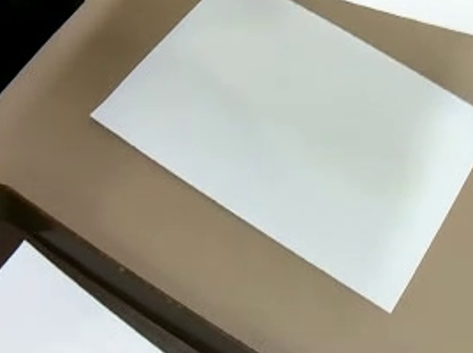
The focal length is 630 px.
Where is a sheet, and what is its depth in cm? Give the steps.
Position in the image: (306, 130)
Endpoints: (162, 41), (444, 217)
Size in the image = sqrt((444 - 162)^2 + (217 - 41)^2) = 332 px
Actual size: about 29.3 cm
Distance = focal length * actual size / size in the image = 630 * 29.3 / 332 = 55.6 cm
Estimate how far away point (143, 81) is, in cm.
53.9
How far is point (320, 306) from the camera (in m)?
0.476
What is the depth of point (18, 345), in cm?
42.7
